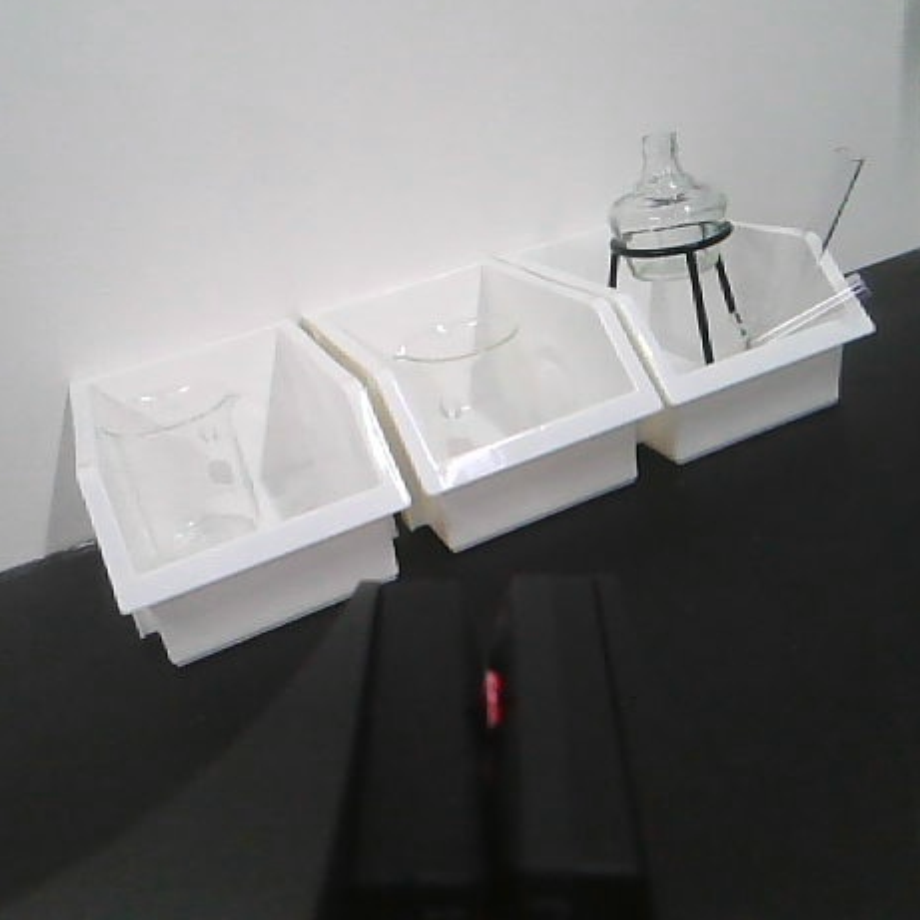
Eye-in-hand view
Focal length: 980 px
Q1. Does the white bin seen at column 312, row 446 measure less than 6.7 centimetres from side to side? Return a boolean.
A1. false

